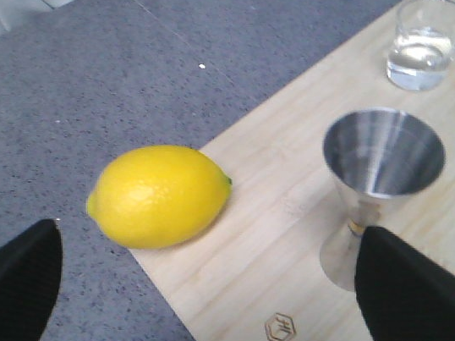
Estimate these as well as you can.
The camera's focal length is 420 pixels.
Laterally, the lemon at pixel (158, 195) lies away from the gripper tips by 3.0 cm to the left.
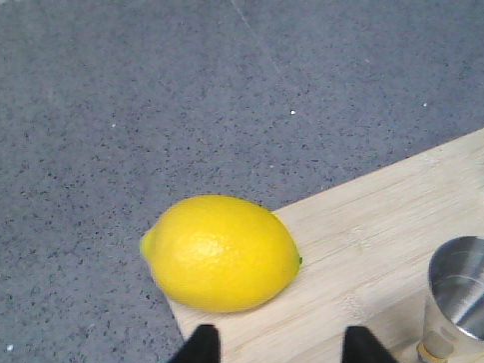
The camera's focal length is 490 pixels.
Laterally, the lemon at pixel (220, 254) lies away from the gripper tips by 3.1 cm to the left.
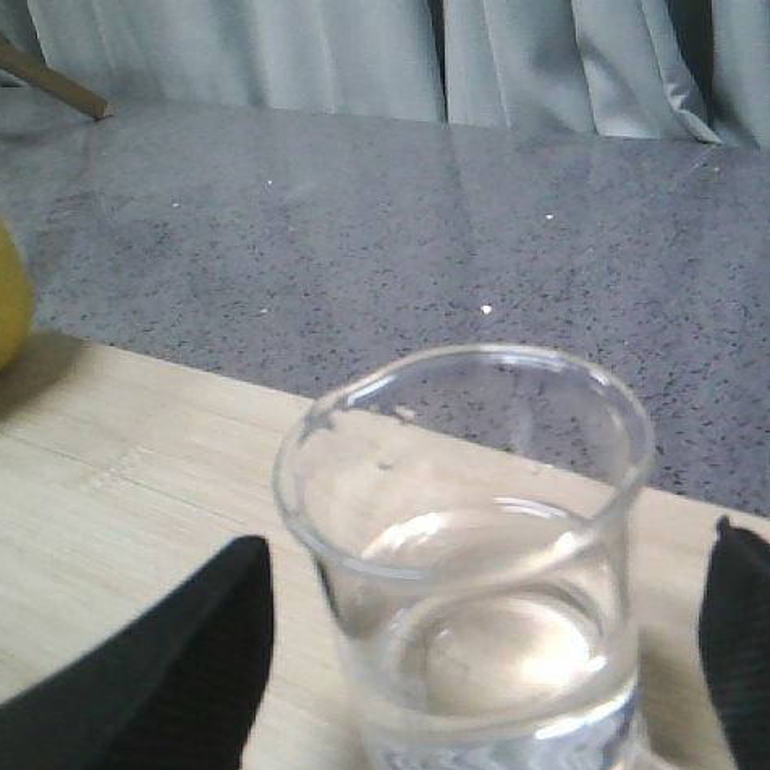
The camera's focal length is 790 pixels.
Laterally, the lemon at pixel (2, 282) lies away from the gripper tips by 14.7 cm to the left.
